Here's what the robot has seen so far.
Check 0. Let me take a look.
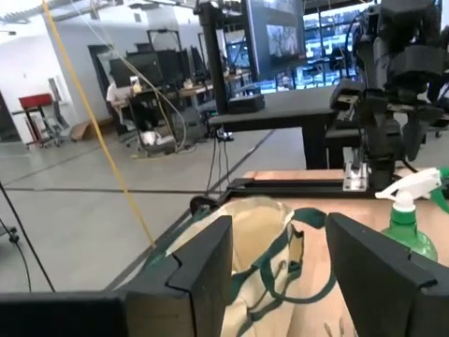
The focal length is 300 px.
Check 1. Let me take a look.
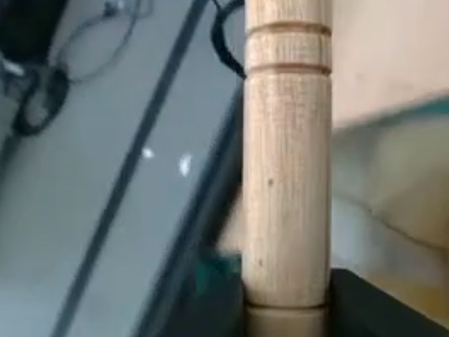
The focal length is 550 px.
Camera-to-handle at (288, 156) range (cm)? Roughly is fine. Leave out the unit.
10

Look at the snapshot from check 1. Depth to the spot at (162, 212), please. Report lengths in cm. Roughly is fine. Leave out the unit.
159

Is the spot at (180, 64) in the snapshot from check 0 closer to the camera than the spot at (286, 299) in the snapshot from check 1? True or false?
False.

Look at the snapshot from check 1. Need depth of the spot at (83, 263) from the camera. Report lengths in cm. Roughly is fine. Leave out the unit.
175

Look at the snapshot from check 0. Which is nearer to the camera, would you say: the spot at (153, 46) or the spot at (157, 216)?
spot at (157, 216)

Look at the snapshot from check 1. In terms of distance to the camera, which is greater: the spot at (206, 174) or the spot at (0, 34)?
spot at (0, 34)

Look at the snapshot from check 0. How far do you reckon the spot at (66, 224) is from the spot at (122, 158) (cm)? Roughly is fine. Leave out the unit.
205

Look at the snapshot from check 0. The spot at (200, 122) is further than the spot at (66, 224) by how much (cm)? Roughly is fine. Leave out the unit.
214

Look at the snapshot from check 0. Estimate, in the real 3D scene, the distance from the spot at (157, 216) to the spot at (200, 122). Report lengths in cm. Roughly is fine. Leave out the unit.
264

